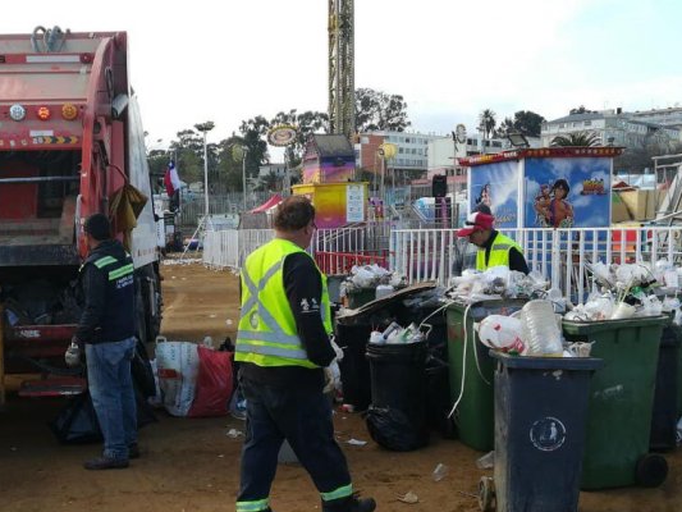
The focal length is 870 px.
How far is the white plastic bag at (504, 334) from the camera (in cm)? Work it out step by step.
Edges: (477, 334), (524, 334)
True span ≈ 23.4 cm
Span in pixels = 524 - 477 = 47 px
Depth = focal length * true span / span in pixels = 870 * 23.4 / 47 = 433.1 cm
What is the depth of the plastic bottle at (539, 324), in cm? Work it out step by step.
Edges: (538, 299), (545, 356)
True span ≈ 28.3 cm
Span in pixels = sqrt((545 - 538)^2 + (356 - 299)^2) = 57 px
Depth = focal length * true span / span in pixels = 870 * 28.3 / 57 = 431.9 cm
